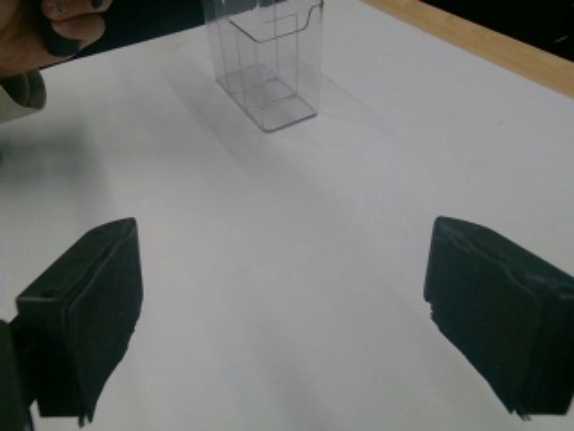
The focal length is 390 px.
the spot at pixel [564, 101] observed depth (centimetres) = 38.1
farther of the spot at pixel [42, 324] and the holder @ [264, 61] = holder @ [264, 61]
the holder @ [264, 61] to the spot at pixel [178, 268] dist (centimetres) = 17.9
depth margin the spot at pixel [467, 169] over the spot at pixel [436, 410] (centimetres) = 11.9
Euclidean distance the spot at pixel [467, 169] to the spot at pixel [436, 410] (centimetres) = 19.2
